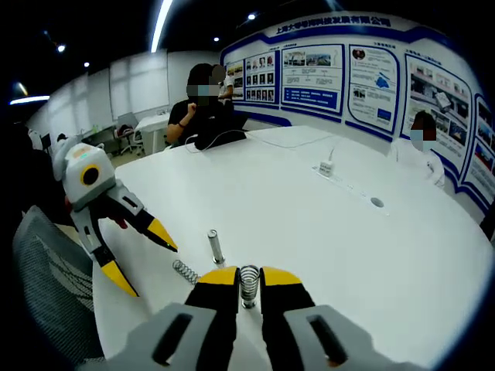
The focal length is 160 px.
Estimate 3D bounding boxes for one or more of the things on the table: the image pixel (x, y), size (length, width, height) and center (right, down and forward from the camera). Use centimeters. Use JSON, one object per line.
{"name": "metal rod", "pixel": [219, 258], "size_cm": [1.2, 1.0, 5.7], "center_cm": [-3.9, 8.1, 19.3]}

